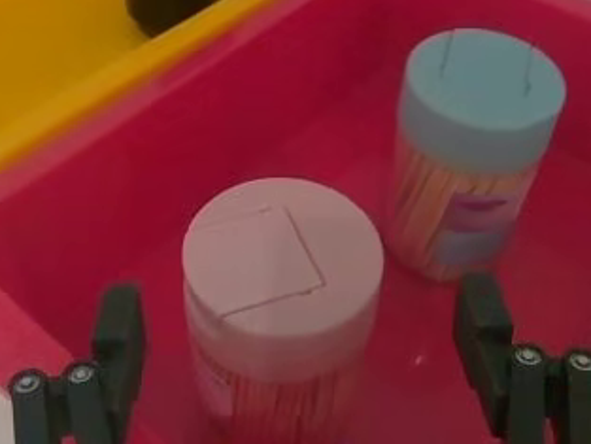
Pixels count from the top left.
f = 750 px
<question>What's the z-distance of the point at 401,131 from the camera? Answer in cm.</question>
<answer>24.0</answer>
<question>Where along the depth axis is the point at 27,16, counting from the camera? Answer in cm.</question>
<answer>36.6</answer>
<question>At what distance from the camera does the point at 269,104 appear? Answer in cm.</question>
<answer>28.9</answer>
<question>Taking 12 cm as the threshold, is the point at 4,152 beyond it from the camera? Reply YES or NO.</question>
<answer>YES</answer>
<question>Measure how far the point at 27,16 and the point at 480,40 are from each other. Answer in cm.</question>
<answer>23.9</answer>
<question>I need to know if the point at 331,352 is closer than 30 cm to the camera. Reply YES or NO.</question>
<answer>YES</answer>
